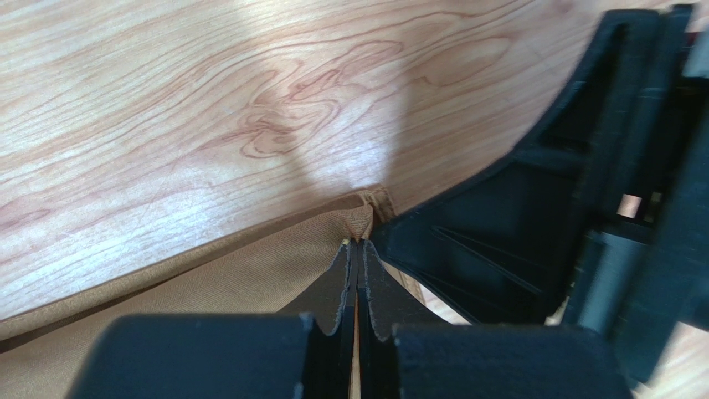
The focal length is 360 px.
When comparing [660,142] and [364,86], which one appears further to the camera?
[364,86]

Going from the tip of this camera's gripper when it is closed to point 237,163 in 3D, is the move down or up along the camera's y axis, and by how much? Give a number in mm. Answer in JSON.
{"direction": "up", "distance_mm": 36}

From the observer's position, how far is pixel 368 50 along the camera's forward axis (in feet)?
0.502

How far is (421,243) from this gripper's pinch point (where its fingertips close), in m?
0.026

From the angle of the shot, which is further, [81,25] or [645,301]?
[81,25]

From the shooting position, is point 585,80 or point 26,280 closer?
point 585,80

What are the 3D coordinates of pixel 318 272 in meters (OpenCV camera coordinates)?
(-0.019, 0.033, 0.170)

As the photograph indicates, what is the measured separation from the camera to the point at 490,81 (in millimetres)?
167

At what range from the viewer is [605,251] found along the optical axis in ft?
0.290

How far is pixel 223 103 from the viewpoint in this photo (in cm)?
14.7

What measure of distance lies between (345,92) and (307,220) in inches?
2.34

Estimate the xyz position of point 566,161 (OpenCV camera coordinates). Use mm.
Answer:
(59, -12, 102)

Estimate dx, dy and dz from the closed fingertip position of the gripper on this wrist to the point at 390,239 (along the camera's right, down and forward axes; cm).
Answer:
(1.4, -0.3, 0.6)

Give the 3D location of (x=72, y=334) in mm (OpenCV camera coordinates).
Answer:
(-123, 57, 152)

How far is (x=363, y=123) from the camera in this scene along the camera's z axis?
16.0cm

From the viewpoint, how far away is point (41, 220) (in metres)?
0.143

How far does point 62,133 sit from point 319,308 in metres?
0.131

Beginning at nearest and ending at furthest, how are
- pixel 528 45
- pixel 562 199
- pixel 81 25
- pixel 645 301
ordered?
pixel 645 301 → pixel 562 199 → pixel 81 25 → pixel 528 45

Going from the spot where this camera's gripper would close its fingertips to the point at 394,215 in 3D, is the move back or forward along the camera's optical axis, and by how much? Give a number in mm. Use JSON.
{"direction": "forward", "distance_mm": 25}

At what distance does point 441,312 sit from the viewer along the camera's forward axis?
0.194m

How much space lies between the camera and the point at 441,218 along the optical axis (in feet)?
0.451

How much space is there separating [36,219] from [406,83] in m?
0.163

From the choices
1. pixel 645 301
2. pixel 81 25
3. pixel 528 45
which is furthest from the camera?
pixel 528 45

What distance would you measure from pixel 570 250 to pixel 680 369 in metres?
0.244

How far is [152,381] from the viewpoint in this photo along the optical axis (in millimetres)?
29

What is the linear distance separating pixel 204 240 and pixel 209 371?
0.140 m

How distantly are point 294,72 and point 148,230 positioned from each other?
0.301ft
